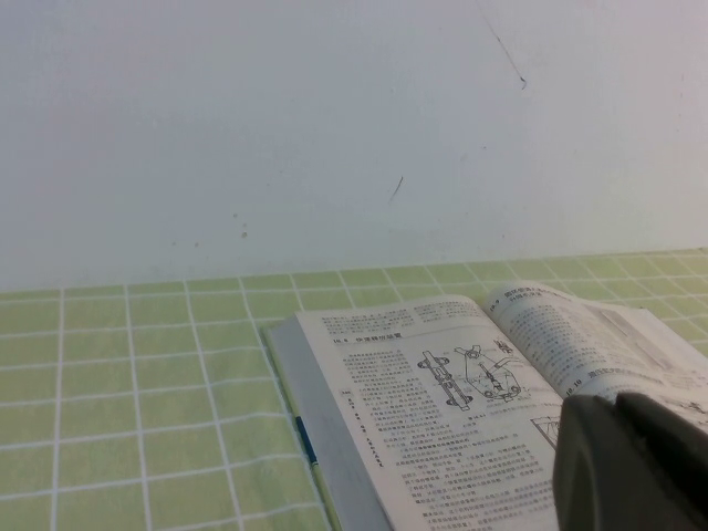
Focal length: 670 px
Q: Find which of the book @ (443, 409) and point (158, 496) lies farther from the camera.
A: the book @ (443, 409)
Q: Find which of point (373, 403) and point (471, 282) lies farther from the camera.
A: point (471, 282)
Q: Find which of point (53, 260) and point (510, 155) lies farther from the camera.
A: point (510, 155)
